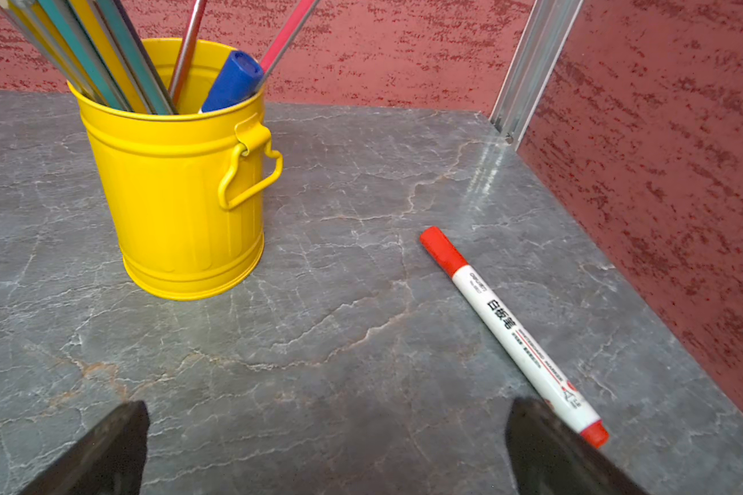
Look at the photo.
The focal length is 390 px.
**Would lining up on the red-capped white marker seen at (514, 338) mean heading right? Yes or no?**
Yes.

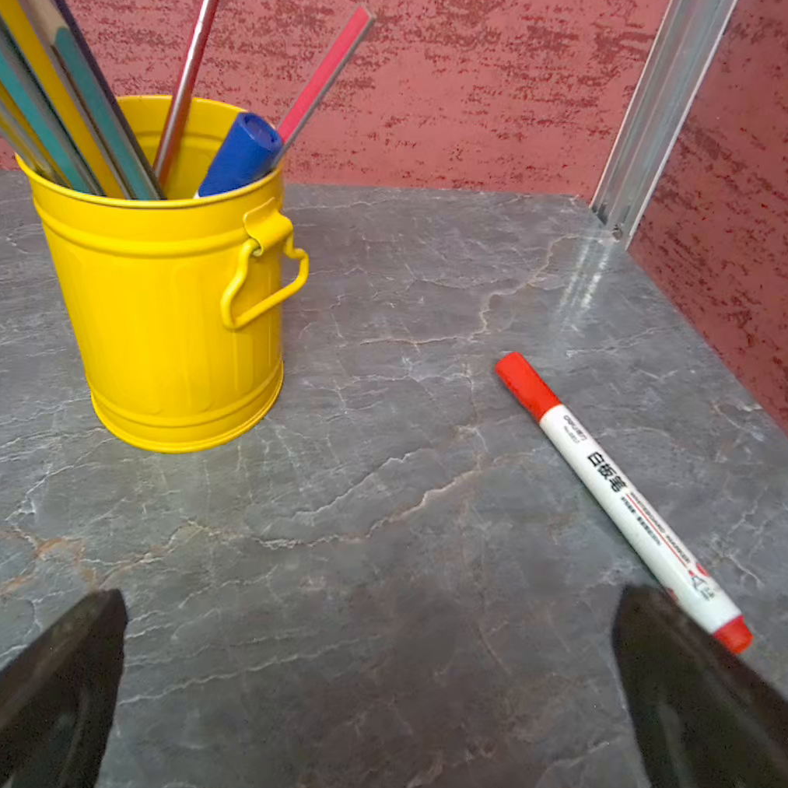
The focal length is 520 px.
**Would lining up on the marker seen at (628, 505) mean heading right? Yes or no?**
Yes.

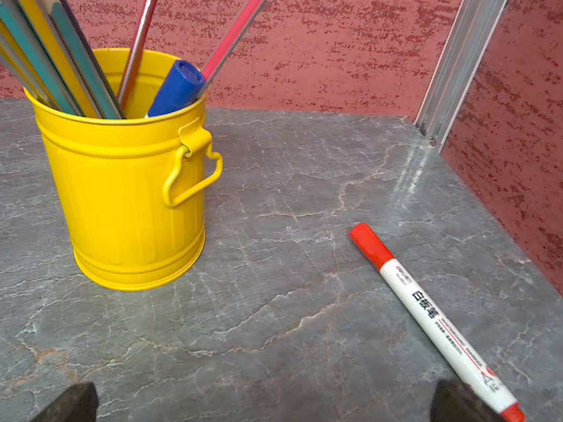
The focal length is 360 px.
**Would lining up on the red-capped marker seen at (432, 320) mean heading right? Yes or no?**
Yes.

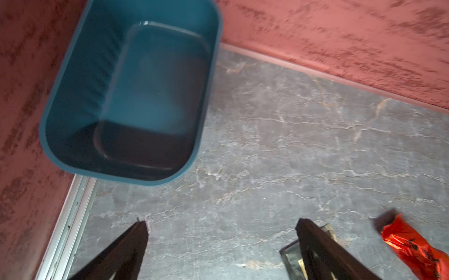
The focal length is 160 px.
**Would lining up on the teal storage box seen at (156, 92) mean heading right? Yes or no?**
No.

